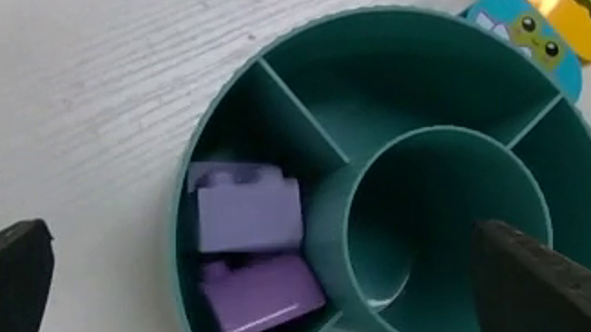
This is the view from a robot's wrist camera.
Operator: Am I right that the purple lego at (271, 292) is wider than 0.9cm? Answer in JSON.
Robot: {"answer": true}
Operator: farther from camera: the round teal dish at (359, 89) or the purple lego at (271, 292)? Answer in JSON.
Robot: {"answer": "round teal dish"}
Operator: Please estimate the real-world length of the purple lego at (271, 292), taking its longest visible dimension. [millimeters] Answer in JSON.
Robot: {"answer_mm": 31}
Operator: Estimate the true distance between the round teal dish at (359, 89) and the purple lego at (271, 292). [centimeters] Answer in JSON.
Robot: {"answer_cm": 10.7}
